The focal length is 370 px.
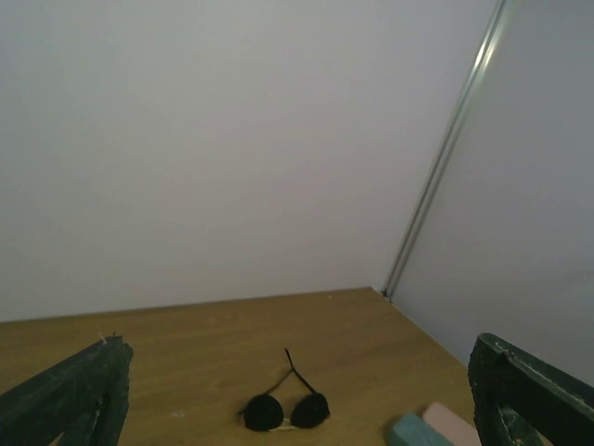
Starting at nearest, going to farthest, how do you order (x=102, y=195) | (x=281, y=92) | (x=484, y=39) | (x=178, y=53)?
1. (x=178, y=53)
2. (x=102, y=195)
3. (x=281, y=92)
4. (x=484, y=39)

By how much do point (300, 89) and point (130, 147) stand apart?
0.319 metres

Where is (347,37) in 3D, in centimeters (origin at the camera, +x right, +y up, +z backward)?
(9.7, 35.4, -67.7)

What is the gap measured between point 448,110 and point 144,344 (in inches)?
33.76

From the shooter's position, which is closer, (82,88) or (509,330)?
(82,88)

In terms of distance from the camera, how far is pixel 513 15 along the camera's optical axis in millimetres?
813

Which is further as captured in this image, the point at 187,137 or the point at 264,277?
the point at 264,277

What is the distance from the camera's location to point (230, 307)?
0.795 m

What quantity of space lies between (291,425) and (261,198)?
41.8cm

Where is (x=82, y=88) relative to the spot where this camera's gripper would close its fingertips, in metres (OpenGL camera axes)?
(-0.305, 0.231, -0.419)

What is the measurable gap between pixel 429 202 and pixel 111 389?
1003 mm

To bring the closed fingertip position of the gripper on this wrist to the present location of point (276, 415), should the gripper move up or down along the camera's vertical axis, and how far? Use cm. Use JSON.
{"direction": "down", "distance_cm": 24.4}

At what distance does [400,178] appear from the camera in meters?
0.934

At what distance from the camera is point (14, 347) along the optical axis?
0.553m

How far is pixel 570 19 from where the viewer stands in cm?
72.1

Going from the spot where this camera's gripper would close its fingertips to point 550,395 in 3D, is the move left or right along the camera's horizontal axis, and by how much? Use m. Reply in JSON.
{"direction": "right", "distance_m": 0.044}

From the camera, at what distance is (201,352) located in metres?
0.646

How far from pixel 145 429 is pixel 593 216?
85.8 cm

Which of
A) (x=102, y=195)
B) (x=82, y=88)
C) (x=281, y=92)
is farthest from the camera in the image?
(x=281, y=92)

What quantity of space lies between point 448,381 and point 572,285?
31.4cm

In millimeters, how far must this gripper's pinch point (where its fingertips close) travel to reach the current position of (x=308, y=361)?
648

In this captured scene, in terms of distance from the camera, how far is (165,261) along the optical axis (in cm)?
70.9

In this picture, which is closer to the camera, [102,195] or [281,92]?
[102,195]

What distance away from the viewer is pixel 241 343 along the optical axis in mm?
697

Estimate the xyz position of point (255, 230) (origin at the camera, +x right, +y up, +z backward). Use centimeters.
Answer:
(-8.6, -0.9, -78.4)

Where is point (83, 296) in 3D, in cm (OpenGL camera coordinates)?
(-38.5, -12.7, -65.7)

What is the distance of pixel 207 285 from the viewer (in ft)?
2.578
